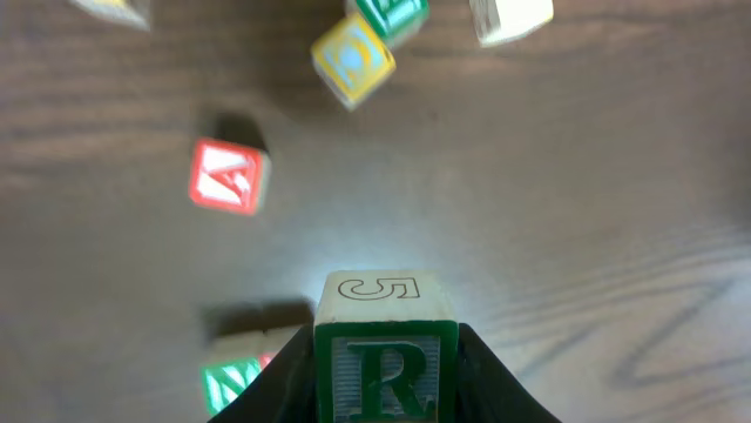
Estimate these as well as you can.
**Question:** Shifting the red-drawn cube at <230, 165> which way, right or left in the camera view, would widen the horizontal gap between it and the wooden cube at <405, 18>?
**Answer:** Left.

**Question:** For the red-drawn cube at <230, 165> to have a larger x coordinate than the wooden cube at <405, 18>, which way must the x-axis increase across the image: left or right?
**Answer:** Left.

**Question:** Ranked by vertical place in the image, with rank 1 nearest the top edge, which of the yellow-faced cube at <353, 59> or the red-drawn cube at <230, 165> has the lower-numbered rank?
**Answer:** The yellow-faced cube.

